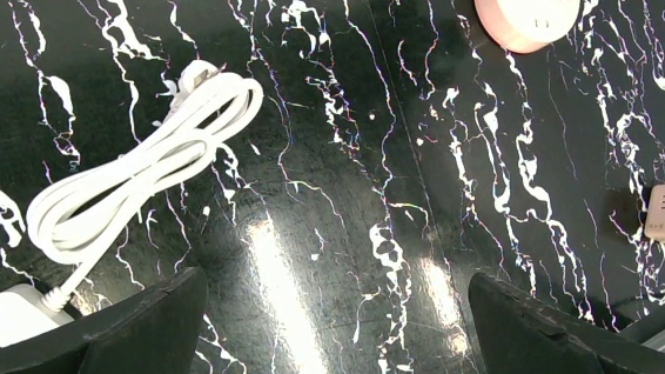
The side offset from the fingertips to the plug @ x=15, y=316 works out to 193 mm left.
Seen from the camera, the plug @ x=15, y=316 lies at a depth of 268 mm.
